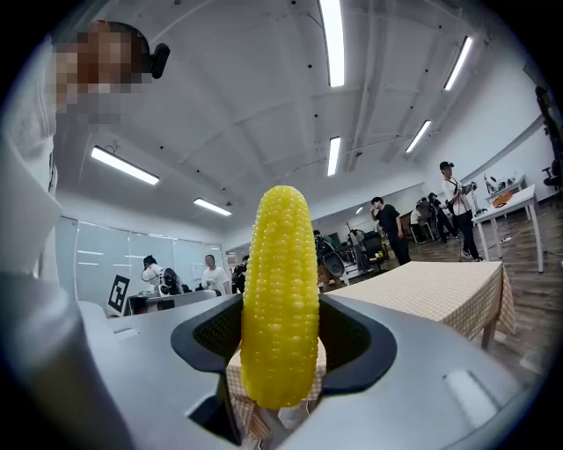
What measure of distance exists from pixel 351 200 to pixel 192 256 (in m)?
5.150

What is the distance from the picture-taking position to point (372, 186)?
151.64 inches

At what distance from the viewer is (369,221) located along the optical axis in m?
5.877

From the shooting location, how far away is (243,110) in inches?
74.05

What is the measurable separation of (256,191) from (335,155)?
9.370 ft

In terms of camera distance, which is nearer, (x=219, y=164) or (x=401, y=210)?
(x=219, y=164)

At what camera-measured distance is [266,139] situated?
2.660 meters

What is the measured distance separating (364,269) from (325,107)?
12.833 feet

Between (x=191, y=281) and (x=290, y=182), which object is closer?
(x=191, y=281)

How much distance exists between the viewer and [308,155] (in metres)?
3.390

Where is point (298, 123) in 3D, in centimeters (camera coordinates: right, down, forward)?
(38.0, -224.6, 240.4)

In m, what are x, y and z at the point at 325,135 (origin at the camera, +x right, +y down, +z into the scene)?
(1.114, -2.292, 2.814)

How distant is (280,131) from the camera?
8.307 ft

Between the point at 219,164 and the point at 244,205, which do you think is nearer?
the point at 219,164

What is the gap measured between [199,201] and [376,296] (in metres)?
3.283

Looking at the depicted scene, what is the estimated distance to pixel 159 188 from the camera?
8.989 feet

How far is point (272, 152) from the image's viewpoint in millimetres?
3078

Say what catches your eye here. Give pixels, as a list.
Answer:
- corn cob [279, 299]
